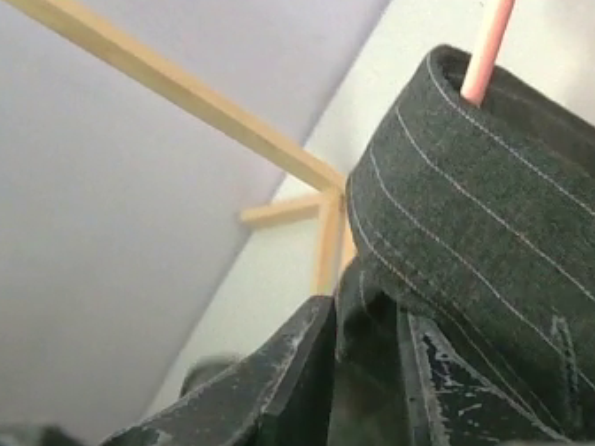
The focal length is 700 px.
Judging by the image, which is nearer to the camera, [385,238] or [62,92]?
[385,238]

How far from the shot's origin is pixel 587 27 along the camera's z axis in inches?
20.87

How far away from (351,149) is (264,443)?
59.7cm

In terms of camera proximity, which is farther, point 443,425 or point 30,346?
point 30,346

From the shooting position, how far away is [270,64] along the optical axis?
66.8 cm

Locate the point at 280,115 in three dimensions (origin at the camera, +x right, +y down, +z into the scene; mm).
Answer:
(-15, -106, 696)

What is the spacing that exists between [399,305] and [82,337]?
0.578m

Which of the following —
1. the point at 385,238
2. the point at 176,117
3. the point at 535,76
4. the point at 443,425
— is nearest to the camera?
the point at 443,425

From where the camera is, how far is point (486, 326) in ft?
0.437

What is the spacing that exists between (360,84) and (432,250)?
571mm

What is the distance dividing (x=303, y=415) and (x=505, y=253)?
0.060 meters

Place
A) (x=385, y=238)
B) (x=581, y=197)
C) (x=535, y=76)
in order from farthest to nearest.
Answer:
(x=535, y=76) → (x=385, y=238) → (x=581, y=197)

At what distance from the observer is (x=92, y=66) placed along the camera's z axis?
1.915 feet

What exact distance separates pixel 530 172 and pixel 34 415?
0.637 m

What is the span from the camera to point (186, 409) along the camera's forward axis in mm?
88

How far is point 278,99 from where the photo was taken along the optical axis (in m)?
0.688

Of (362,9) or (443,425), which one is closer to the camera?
(443,425)

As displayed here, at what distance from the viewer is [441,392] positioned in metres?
0.092

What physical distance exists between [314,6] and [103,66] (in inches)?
8.17

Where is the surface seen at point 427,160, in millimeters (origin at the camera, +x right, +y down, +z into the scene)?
(27, -13, 142)

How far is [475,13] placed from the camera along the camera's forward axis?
0.620 meters

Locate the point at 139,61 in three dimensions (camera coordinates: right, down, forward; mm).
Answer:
(-100, -104, 463)

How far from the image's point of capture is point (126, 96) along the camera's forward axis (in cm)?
60.7
